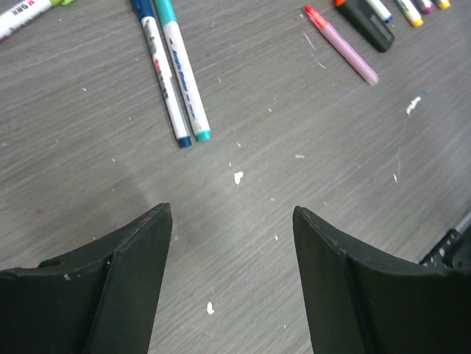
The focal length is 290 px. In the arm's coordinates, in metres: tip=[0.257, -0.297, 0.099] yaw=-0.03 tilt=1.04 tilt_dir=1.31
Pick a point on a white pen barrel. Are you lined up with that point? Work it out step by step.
White pen barrel: at (17, 16)
Where the gripper would land if it went straight down: (192, 210)
Error right in the picture ~ -0.121 m
Error up in the picture ~ 0.120 m
Picture right, in the arm's axes = (cos(yaw), sin(yaw)) = (cos(-0.03), sin(-0.03)) = (1.000, -0.030)
Picture up, in the arm's axes = (-sin(yaw), cos(yaw)) = (0.030, 1.000)
Move = error right * picture right + error up * picture up = -0.121 * (1.000, -0.030) + 0.120 * (0.030, 1.000) = (-0.117, 0.124) m
New position = tip + move = (0.257, -0.297) + (-0.117, 0.124) = (0.140, -0.173) m
Length of the move = sqrt((-0.117)**2 + 0.124**2) = 0.170 m
Lined up (within 0.02 m)? 0.170 >= 0.02, so no
